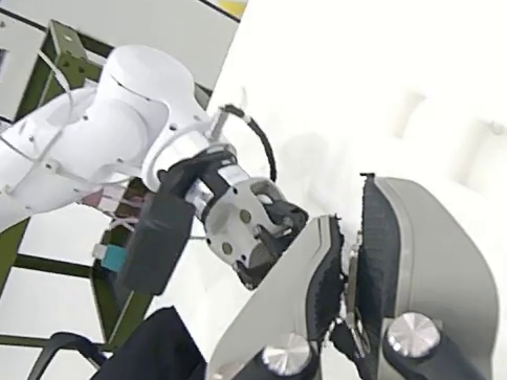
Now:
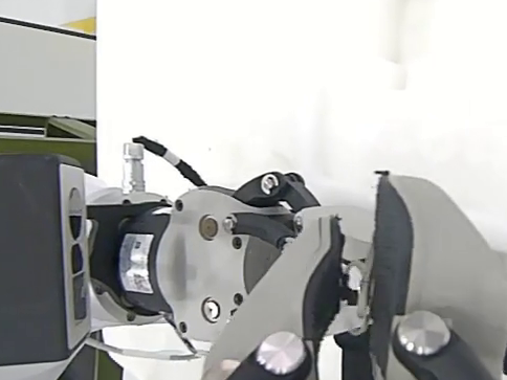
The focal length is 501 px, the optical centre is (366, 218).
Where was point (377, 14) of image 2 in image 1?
[394, 103]
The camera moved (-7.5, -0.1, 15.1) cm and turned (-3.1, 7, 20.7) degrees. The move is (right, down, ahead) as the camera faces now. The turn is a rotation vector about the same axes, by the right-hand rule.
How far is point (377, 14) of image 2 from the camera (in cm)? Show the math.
In image 1: (394, 103)
Lens distortion: small
Corrected for the turn = (394, 103) rotated by (3.1, -7, -20.7) degrees = (286, 82)
Parallax in x = 286 − 377 = -91 px
Pixels from centre = 286 − 366 = -80 px
Depth = (focal length × move right − pixels from centre × move ahead) / parallax = (501 × (-7.5) − (-80) × 15.1) / (-91) = (-3757.5 − (-1208)) / (-91) = -2549.5 / (-91) = 28.0 cm
